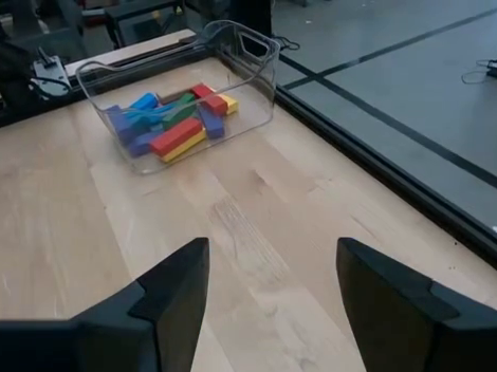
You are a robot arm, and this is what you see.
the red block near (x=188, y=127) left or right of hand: left
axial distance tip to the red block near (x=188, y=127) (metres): 0.377
